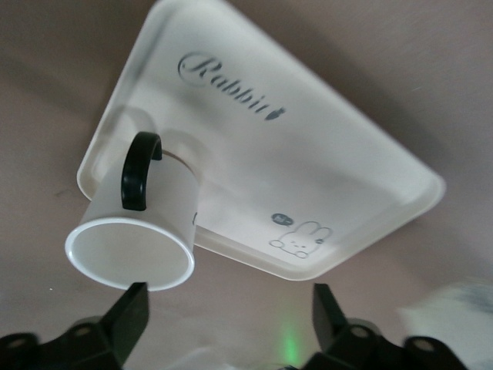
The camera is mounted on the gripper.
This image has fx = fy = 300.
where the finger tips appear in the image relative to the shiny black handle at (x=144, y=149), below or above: below
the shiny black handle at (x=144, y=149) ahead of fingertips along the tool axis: 5 cm
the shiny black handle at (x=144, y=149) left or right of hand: left
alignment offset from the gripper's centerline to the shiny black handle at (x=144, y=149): left 6 cm, then up 8 cm
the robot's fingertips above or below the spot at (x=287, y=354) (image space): above
